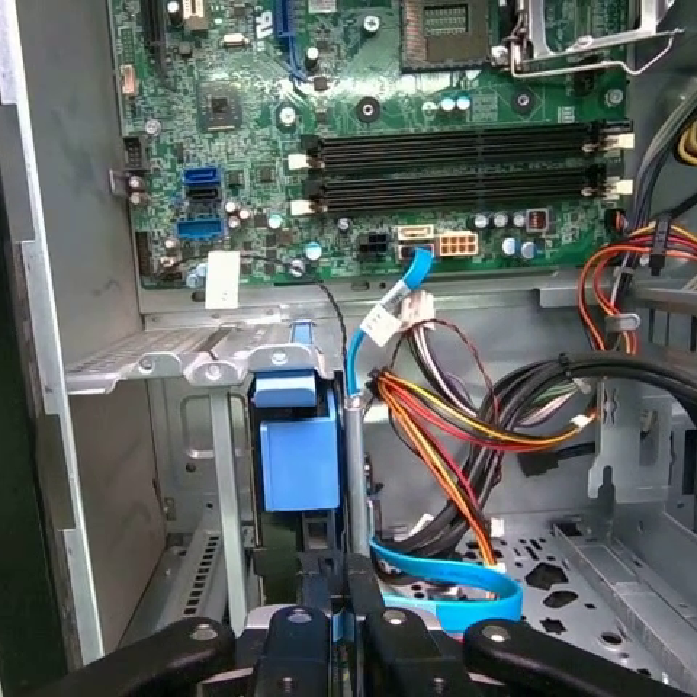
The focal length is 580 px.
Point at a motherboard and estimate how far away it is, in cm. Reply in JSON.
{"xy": [325, 138], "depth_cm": 27.5}
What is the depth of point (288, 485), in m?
0.16
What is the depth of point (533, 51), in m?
0.27
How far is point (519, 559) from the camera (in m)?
0.30
